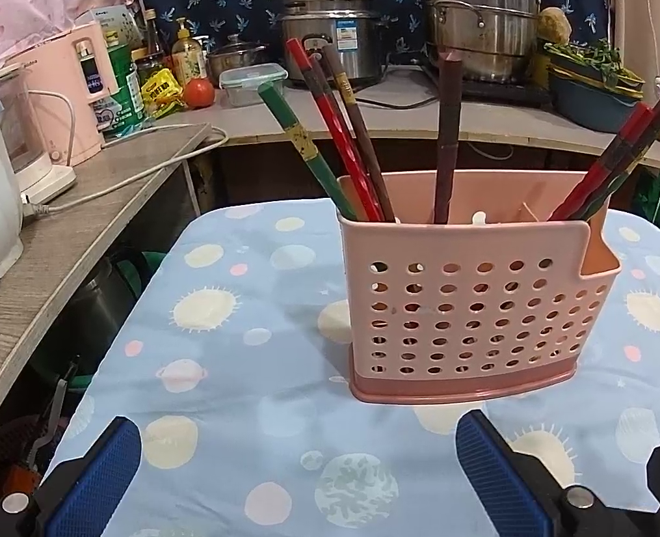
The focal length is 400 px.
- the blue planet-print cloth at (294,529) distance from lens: 20cm
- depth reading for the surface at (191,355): 32cm
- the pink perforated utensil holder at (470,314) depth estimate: 22cm
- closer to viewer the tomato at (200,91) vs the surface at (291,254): the surface at (291,254)
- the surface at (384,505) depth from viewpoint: 21cm
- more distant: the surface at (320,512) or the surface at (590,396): the surface at (590,396)
